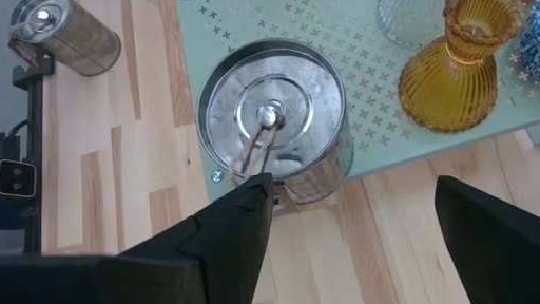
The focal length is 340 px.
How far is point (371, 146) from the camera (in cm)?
24.5
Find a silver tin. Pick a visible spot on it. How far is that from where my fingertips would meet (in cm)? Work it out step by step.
Where the fingertips would meet: pixel (356, 188), depth ≈ 10.9 cm
Silver tin: pixel (54, 24), depth ≈ 39.2 cm
Forward = object depth − fingertip depth = 39.2 − 10.9 = 28.3 cm
Right of the fingertips ≈ -32.1 cm
Down from the fingertips ≈ -14.0 cm
Total distance = √(forward² + right² + down²) = √(28.3² + (-32.1)² + (-14.0)²) = 45.0 cm
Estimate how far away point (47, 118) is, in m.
0.459
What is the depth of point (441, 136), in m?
0.239
